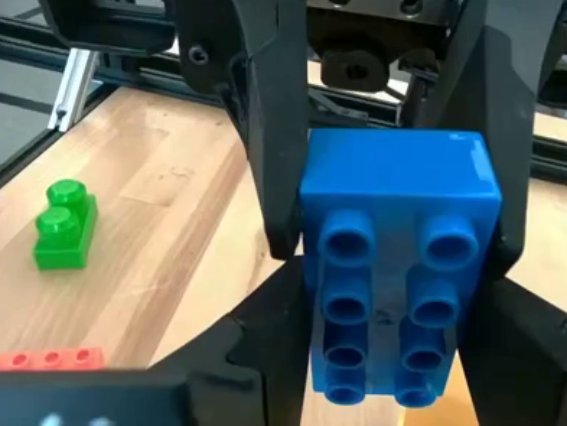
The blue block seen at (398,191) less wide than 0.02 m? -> nope
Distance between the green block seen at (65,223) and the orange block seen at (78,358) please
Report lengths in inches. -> 3.8 in
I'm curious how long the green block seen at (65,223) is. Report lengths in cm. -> 6.4 cm
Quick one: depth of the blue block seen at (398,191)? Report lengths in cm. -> 7.7 cm
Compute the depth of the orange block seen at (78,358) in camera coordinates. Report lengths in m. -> 0.258 m
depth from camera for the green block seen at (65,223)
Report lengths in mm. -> 310 mm
